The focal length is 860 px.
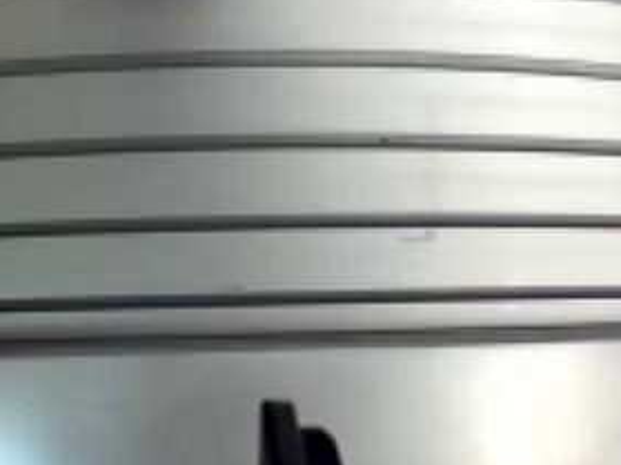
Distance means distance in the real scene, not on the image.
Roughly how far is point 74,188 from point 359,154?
17.3 cm

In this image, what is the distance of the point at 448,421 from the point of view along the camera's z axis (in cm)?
56.8

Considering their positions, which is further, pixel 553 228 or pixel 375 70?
pixel 553 228

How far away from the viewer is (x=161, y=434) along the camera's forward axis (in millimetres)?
544

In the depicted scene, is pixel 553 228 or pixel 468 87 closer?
pixel 468 87

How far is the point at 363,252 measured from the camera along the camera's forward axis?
1.758 feet

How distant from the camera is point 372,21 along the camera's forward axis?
494 millimetres

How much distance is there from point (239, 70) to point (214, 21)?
32 millimetres

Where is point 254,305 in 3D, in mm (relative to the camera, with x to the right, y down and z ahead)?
(-35, 46, 538)

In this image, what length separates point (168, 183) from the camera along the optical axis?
0.507m

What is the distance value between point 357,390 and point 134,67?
0.811ft

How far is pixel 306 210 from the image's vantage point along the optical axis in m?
0.523

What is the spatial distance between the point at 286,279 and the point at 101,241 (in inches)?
4.59

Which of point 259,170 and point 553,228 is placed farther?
point 553,228

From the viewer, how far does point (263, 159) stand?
1.675 feet

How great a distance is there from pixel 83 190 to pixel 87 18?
0.340ft

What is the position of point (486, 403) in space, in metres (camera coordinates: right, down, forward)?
(0.121, 0.114, 0.567)

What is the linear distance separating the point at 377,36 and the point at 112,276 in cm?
21.8

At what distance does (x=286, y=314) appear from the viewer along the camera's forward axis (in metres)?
0.542

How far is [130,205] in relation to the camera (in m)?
0.507

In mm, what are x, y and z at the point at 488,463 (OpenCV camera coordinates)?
(129, 161, 582)
